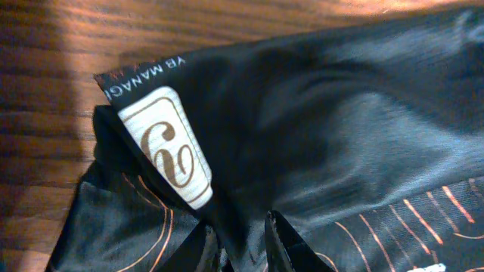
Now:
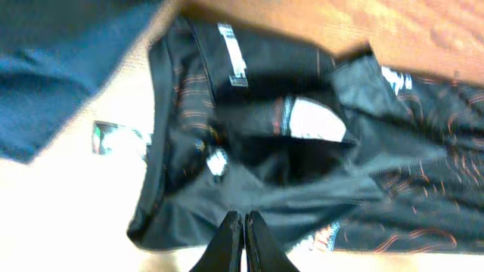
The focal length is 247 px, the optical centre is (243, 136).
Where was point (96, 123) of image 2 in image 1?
out of view
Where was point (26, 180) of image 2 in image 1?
out of view
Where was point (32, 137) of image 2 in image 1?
out of view
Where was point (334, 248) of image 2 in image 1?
out of view
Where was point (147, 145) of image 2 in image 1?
out of view
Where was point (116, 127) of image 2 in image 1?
out of view
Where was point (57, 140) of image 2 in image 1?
out of view
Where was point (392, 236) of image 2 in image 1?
out of view
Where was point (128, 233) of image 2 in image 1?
out of view
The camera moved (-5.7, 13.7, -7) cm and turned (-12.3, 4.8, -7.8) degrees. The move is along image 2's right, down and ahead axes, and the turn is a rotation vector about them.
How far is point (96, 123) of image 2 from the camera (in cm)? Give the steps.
In image 1: out of view, so can't triangulate
Depth by eye ~ 19.8 cm
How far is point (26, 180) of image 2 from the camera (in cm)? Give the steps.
In image 1: out of view, so can't triangulate
Depth by eye ~ 20.6 cm
